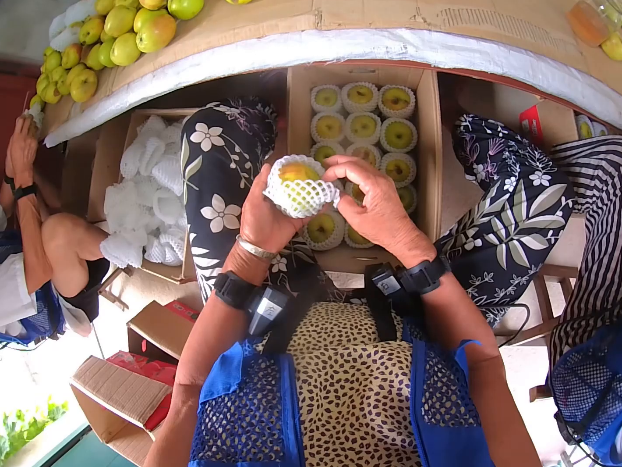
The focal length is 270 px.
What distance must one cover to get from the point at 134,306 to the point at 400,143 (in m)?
1.14

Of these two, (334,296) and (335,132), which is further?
(335,132)

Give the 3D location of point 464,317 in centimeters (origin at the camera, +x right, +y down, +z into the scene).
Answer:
(17.8, 9.6, 26.4)

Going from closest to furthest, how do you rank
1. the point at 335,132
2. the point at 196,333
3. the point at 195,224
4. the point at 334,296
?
1. the point at 196,333
2. the point at 195,224
3. the point at 334,296
4. the point at 335,132

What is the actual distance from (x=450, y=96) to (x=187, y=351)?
72.8cm

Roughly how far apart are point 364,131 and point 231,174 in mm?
352

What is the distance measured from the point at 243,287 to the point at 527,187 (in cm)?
38.9

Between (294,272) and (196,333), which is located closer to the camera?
(196,333)

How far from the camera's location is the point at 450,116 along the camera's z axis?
541mm

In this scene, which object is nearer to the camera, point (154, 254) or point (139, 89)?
point (139, 89)

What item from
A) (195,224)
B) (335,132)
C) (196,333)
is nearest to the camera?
(196,333)

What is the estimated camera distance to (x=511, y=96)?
528 millimetres

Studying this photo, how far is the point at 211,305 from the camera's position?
29.8 cm

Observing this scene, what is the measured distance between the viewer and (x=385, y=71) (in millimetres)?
470

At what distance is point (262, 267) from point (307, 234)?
23.2 cm

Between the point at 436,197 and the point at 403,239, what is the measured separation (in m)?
0.19

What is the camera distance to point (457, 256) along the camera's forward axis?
1.050 ft

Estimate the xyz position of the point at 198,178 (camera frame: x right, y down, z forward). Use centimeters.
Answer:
(-14.1, -6.9, 31.1)

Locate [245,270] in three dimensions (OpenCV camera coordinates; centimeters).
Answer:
(-7.8, 4.3, 30.9)

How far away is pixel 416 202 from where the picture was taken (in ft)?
1.96

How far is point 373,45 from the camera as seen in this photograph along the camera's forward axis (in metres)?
0.25

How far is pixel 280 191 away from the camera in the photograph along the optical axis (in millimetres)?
299

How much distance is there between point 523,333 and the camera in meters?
0.52
